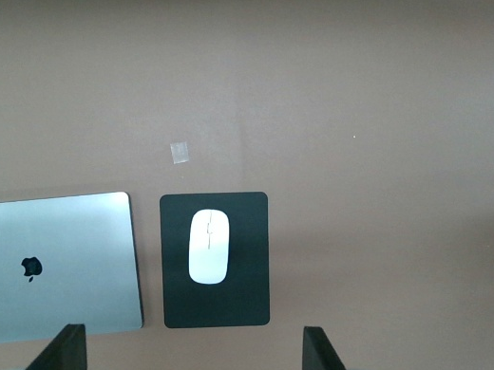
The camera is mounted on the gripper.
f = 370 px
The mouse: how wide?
5.7 cm
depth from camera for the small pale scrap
55.2 cm
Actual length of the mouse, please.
11.1 cm
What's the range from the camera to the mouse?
54.1 cm
